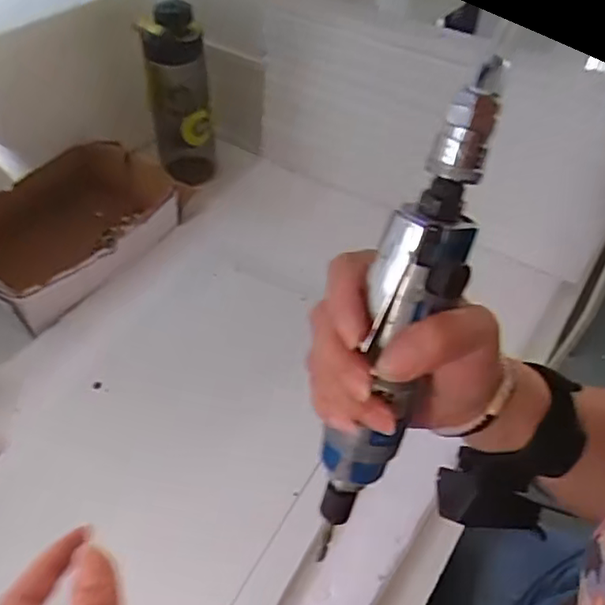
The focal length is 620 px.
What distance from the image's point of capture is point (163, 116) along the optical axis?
86.8cm

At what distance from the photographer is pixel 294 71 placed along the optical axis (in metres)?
0.717

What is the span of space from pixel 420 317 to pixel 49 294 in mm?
462

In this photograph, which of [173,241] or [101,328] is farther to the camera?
[173,241]

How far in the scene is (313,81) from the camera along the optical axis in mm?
748

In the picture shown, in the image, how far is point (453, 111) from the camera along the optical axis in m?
0.248

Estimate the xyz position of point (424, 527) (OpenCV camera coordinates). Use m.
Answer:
(0.093, 0.172, 0.472)

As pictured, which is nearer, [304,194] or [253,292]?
[253,292]

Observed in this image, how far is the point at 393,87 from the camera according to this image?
2.404ft

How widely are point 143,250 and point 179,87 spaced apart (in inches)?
9.33

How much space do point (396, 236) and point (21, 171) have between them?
2.200 ft

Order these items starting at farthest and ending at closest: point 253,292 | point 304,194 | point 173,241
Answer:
1. point 304,194
2. point 173,241
3. point 253,292

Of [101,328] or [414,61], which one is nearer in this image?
[101,328]

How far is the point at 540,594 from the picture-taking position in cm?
50.7

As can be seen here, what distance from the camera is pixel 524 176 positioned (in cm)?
59.3

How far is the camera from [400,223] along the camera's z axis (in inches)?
10.31

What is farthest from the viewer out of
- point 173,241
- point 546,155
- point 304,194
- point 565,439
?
point 304,194

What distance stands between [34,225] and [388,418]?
64.5cm

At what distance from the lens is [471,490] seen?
0.364m

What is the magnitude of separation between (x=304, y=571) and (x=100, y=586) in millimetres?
225

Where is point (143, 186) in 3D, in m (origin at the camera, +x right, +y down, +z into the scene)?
(-0.201, -0.146, 0.780)

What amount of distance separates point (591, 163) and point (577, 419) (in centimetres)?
36.4

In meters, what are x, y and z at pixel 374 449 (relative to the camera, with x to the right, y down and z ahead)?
(0.036, 0.073, 0.305)
